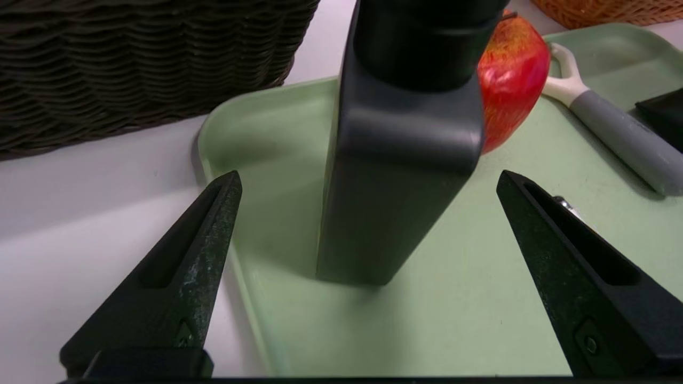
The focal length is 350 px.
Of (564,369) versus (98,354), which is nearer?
(98,354)

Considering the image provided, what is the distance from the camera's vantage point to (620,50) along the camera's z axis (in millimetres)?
284

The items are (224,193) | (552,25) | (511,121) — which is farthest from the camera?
(552,25)

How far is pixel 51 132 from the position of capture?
0.165 meters

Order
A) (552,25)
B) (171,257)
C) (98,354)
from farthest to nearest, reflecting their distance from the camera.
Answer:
(552,25) > (171,257) > (98,354)

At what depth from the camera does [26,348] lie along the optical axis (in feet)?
0.429

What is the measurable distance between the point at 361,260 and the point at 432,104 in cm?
7.1

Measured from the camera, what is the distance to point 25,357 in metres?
0.129

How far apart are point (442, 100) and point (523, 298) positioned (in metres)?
0.129

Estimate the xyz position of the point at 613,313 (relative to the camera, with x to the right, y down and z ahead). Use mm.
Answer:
(56, 25, 69)

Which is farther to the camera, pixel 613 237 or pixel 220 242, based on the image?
pixel 613 237

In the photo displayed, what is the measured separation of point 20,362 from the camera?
0.421ft

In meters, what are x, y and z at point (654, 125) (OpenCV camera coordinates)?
(0.219, -0.044, 0.236)

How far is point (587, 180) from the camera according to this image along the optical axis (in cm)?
20.7

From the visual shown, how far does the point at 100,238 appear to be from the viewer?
15.6 centimetres

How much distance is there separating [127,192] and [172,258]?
0.108 metres

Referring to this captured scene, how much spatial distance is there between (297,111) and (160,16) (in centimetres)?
9.5

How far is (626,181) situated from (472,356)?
0.512 feet

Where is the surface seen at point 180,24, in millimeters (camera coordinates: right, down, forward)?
(-61, -64, 132)

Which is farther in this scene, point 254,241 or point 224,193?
point 254,241

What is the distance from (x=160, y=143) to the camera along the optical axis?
7.36 inches

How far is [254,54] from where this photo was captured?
6.55 inches
